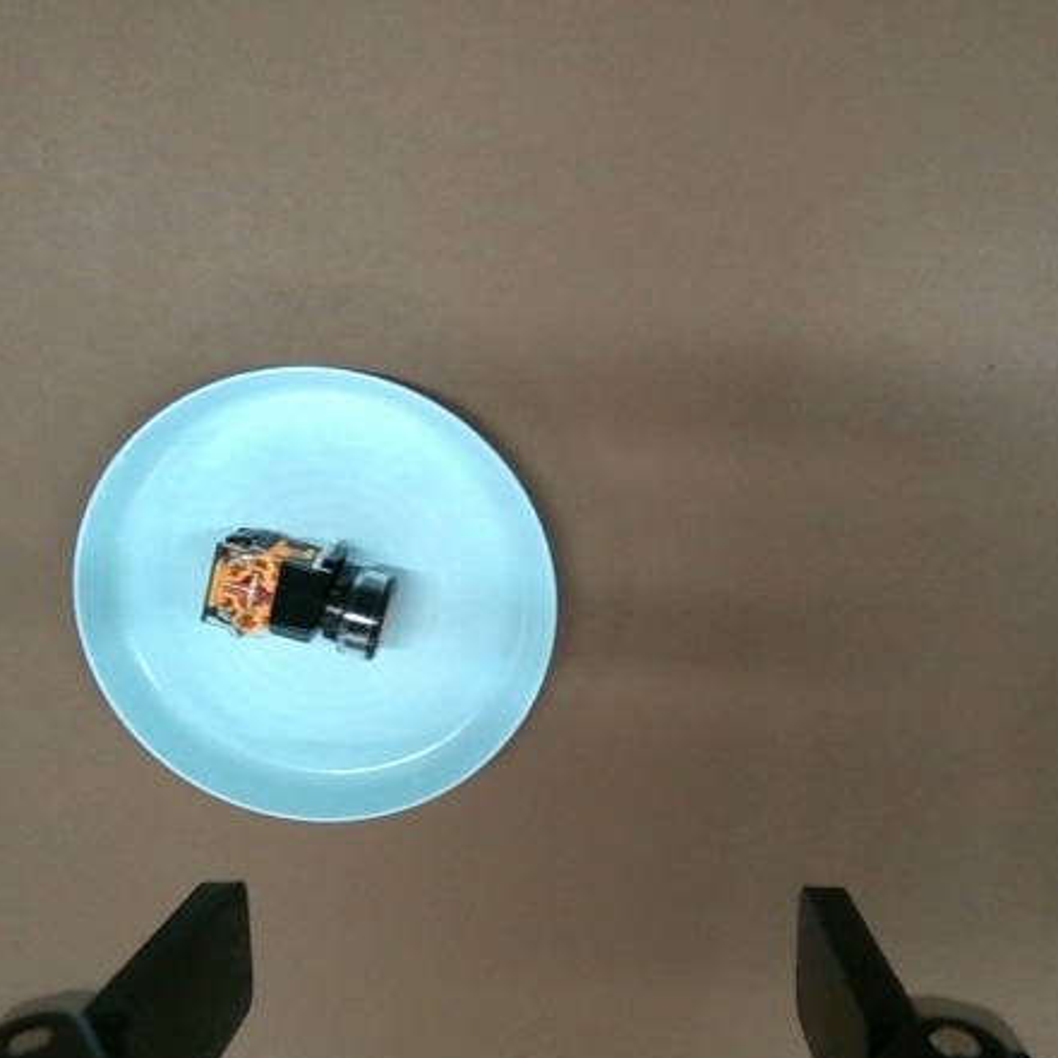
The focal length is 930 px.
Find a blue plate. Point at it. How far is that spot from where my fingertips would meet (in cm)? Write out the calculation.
Where the fingertips would meet: at (525, 937), depth ≈ 16.4 cm
Blue plate: at (291, 730), depth ≈ 39.0 cm
Forward = object depth - fingertip depth = 39.0 - 16.4 = 22.6 cm
Right of the fingertips ≈ -11.2 cm
Down from the fingertips ≈ -0.2 cm
Straight-line distance = sqrt(forward^2 + right^2 + down^2) = sqrt(22.6^2 + (-11.2)^2 + (-0.2)^2) = 25.2 cm
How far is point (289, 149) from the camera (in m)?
0.33
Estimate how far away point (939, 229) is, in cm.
35.8
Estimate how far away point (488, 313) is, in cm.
35.4
